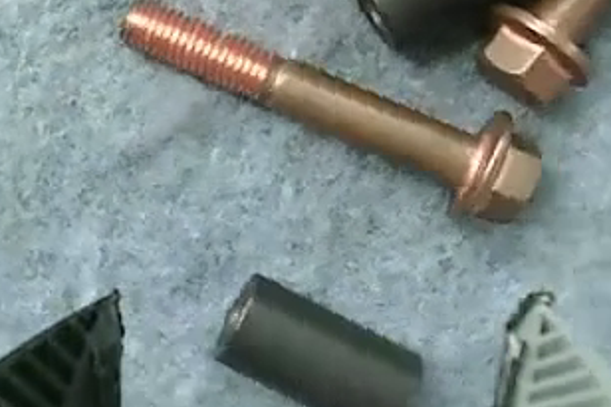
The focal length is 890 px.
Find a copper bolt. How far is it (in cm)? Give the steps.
Location: (490, 167)
Edge pixels: (151, 57), (539, 180)
Span in pixels = √((539 − 151)² + (180 − 57)²) = 407 px
Real span ≈ 7.2 cm
Depth = focal length × real span ÷ span in pixels = 890 × 7.2 ÷ 407 = 15.7 cm
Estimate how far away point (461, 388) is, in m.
0.170
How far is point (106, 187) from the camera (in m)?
0.172
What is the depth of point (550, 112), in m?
0.161
